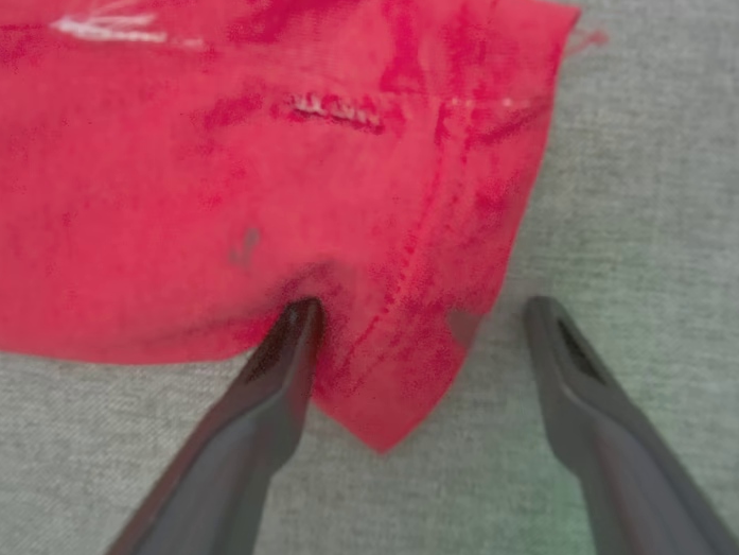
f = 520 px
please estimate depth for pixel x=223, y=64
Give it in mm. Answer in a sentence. It's about 102 millimetres away.
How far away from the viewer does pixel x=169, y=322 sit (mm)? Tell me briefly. Somewhere near 102 millimetres.
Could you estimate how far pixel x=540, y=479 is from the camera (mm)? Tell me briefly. Close to 98 millimetres.
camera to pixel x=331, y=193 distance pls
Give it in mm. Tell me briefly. Approximately 99 millimetres.
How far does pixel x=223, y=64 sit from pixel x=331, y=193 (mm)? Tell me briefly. roughly 33 millimetres
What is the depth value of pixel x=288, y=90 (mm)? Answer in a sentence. The camera is 101 millimetres from pixel x=288, y=90.
